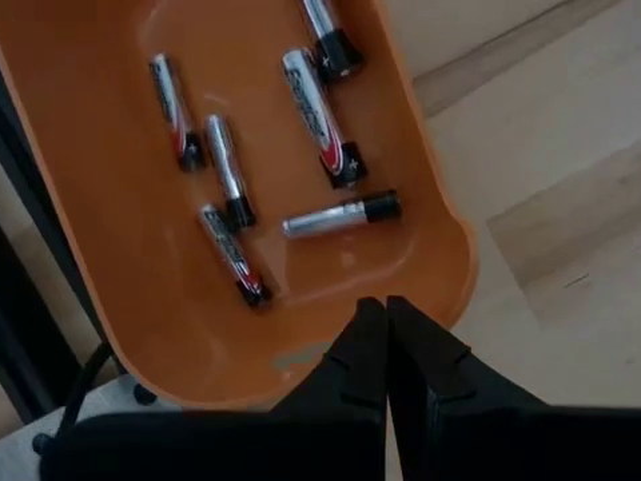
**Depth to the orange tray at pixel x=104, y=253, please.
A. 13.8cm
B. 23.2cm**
A. 13.8cm

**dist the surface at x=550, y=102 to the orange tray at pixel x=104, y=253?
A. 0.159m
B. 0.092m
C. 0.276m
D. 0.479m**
A. 0.159m

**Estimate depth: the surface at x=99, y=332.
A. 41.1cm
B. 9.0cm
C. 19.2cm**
C. 19.2cm

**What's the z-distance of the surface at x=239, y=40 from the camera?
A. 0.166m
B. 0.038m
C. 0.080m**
A. 0.166m

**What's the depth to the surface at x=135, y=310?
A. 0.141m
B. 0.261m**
A. 0.141m

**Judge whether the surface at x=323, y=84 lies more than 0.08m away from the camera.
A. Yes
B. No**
A. Yes

